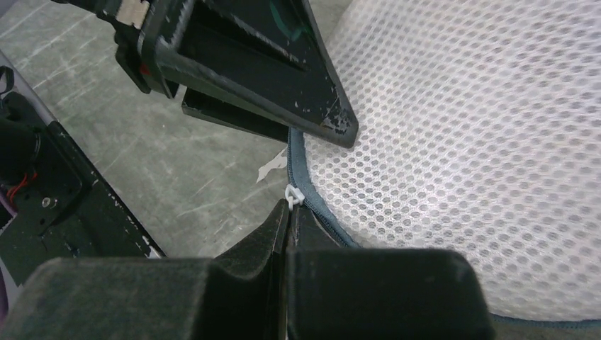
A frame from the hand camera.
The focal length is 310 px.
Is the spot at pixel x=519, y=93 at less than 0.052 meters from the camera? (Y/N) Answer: N
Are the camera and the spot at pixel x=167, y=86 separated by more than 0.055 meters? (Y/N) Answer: Y
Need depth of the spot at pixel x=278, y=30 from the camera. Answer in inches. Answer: It's 4.7 inches away.
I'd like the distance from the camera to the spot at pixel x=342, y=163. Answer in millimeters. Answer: 130 millimeters from the camera.
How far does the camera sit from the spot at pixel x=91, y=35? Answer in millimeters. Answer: Approximately 388 millimeters.
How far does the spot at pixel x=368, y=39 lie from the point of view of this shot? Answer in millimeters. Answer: It's about 143 millimeters away.
